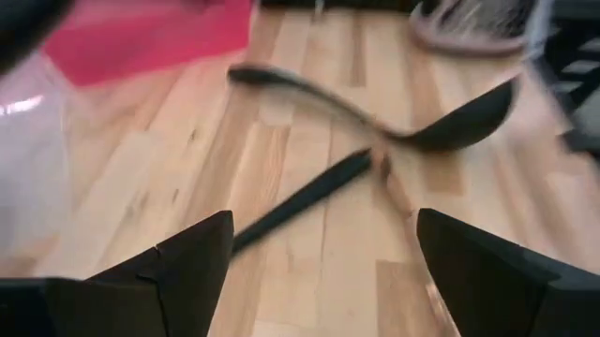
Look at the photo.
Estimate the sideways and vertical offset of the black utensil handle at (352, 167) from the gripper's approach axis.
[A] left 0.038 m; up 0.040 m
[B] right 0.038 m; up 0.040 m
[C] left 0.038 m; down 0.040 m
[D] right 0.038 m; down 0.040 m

[D] right 0.038 m; down 0.040 m

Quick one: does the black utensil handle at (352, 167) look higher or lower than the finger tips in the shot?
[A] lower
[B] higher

[B] higher

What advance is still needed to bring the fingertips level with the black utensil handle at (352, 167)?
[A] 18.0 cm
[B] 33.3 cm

[A] 18.0 cm

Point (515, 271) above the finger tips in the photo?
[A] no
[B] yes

[A] no

